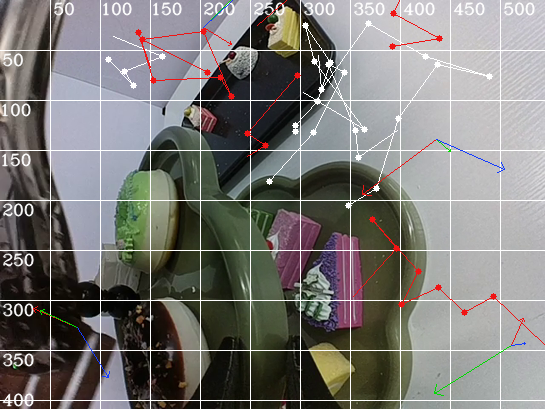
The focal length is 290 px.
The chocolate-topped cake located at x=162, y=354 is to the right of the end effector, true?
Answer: No.
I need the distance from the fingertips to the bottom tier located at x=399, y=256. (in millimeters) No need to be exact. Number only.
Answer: 137
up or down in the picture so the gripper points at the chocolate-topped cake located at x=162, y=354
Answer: down
